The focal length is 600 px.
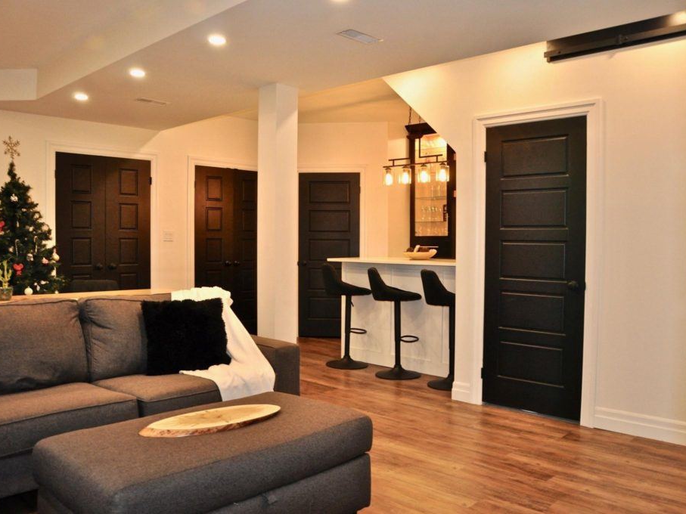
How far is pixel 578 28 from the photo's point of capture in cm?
354

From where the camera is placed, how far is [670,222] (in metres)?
3.71

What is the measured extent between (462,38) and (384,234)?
4232mm

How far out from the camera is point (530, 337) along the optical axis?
14.2 ft

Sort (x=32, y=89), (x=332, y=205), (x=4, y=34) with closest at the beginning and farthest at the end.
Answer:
(x=4, y=34) < (x=32, y=89) < (x=332, y=205)

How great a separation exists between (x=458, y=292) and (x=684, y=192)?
172cm

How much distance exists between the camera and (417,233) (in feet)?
25.9

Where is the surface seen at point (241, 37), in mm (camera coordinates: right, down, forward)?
(-639, -1384, 3762)

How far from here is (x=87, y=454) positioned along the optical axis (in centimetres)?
211

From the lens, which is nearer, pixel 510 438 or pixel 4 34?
pixel 510 438

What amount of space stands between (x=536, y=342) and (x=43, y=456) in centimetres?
328

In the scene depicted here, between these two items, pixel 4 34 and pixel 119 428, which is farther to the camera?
pixel 4 34

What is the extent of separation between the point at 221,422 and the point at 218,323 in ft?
4.40

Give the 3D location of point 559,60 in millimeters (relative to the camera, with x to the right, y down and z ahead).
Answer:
(1498, -1364, 4140)

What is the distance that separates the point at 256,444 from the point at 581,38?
340 centimetres

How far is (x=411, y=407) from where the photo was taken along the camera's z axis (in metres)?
4.50

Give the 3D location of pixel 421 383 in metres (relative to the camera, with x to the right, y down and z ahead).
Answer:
(0.69, 1.11, 5.25)

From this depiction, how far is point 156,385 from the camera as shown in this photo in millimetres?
3182

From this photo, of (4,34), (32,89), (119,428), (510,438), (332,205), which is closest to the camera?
(119,428)

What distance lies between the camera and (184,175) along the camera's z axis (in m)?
7.23

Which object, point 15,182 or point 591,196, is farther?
point 15,182

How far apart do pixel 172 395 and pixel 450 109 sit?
308 centimetres

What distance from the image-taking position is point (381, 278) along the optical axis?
577 cm
